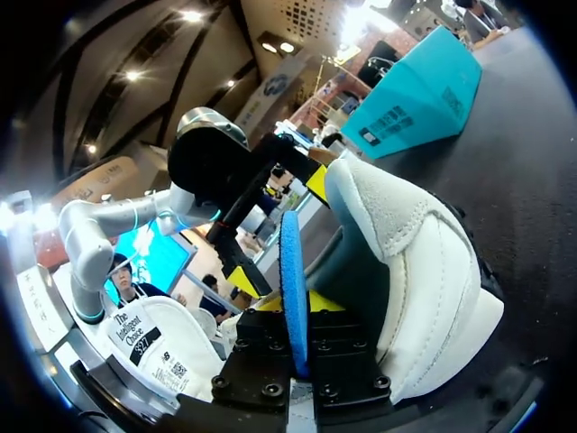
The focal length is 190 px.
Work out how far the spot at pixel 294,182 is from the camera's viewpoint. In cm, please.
133.3 centimetres.
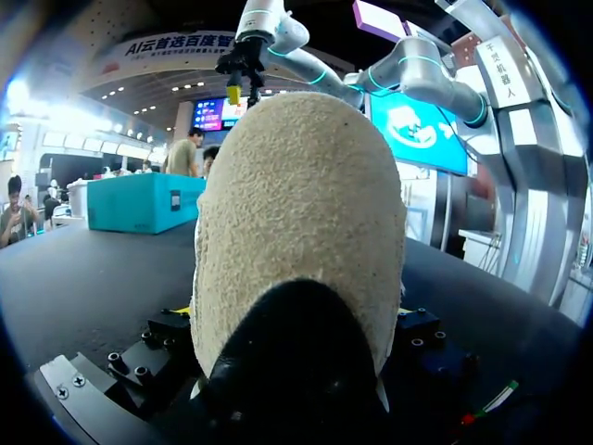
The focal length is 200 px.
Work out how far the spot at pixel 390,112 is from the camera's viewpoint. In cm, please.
131.4 centimetres.
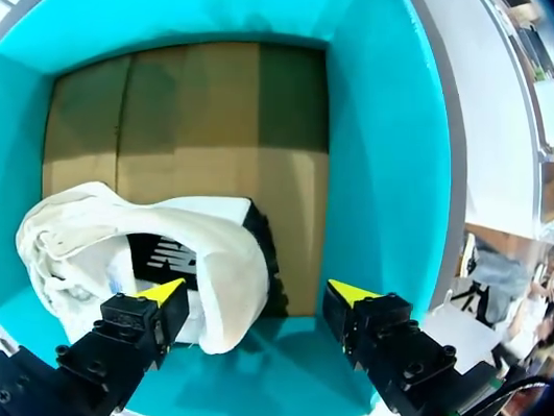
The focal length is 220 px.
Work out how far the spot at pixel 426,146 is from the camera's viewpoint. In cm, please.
7.8 centimetres.
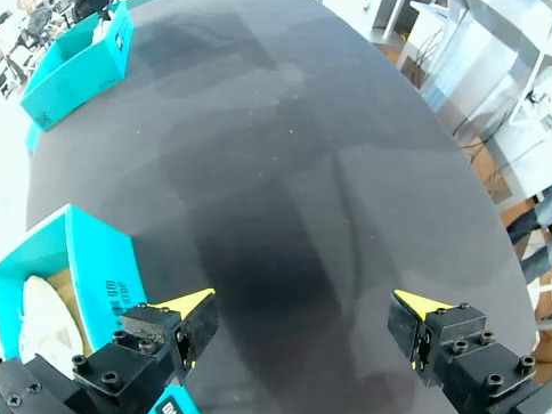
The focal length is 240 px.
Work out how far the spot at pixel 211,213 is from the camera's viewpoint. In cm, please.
34.1 centimetres.
